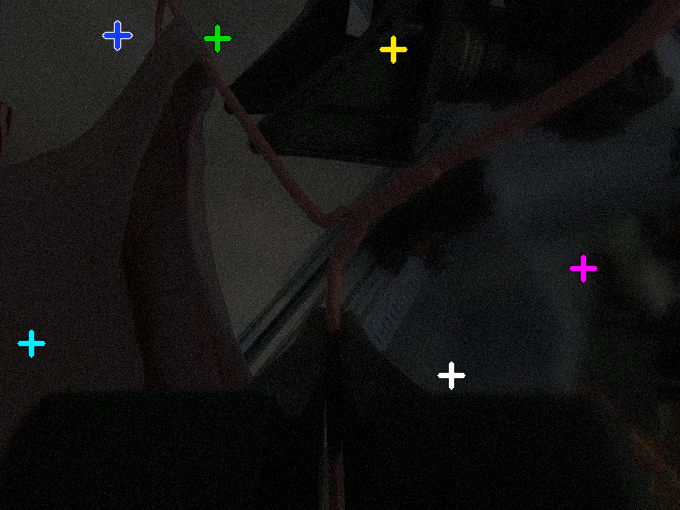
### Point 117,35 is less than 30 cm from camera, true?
no

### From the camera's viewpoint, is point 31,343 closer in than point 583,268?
yes

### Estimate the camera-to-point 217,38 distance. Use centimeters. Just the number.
50.0

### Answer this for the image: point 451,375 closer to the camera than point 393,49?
no

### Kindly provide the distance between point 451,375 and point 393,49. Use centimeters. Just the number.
53.2

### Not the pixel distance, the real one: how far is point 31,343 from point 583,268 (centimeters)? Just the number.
112.2

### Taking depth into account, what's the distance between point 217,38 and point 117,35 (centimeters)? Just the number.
11.8

